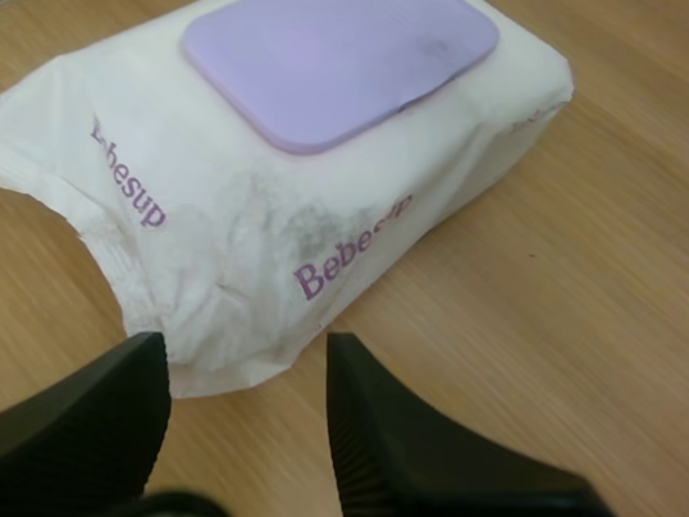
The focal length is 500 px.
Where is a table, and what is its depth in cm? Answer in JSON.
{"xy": [547, 339], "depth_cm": 21.0}
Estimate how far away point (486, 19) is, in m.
0.193
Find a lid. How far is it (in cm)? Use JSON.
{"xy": [338, 49], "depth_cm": 17.1}
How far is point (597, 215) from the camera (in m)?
0.252
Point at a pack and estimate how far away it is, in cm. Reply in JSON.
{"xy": [267, 211], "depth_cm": 14.2}
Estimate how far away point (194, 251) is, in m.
0.143
